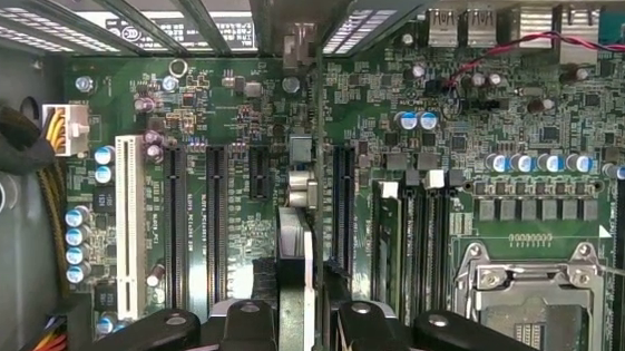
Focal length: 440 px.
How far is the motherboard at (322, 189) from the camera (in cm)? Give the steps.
Physical size ≈ 27.5 cm
Opposite edges: (68, 169), (622, 213)
Size in the image = √((622 − 68)² + (213 − 169)²) = 556 px
Distance from the camera = focal length × physical size / size in the image = 440 × 27.5 / 556 = 21.8 cm
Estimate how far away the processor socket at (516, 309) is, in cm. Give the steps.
Physical size ≈ 7.6 cm
Opposite edges: (453, 309), (603, 309)
Size in the image = 603 − 453 = 150 px
Distance from the camera = focal length × physical size / size in the image = 440 × 7.6 / 150 = 22.3 cm
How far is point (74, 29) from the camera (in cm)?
15.1
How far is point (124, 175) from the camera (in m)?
0.202
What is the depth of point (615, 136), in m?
0.216
